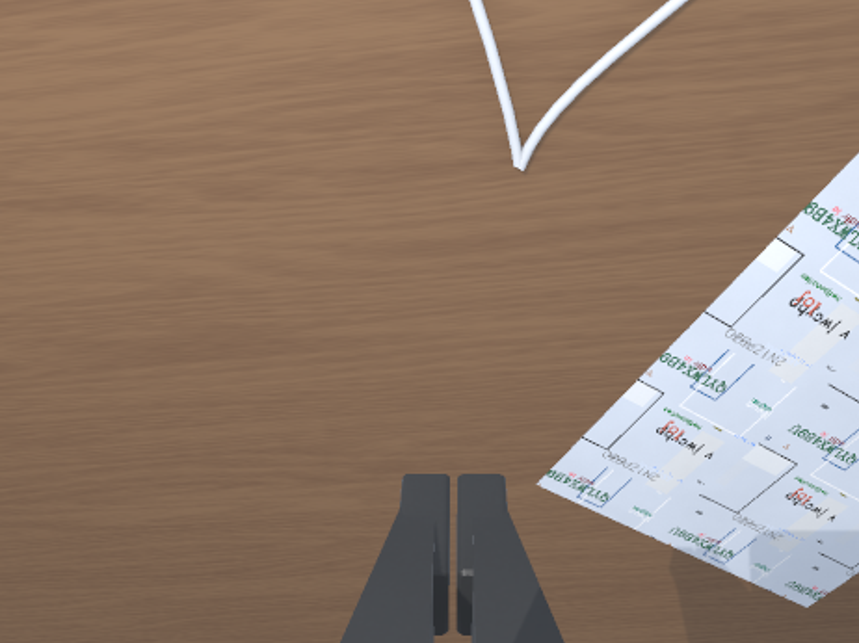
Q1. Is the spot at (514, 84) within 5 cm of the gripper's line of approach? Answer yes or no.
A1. yes

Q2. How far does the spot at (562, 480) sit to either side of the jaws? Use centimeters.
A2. 5.8 cm to the right

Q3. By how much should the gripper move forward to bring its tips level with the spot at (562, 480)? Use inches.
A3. 8.6 in

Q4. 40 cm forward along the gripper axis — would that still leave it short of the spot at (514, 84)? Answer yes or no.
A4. no

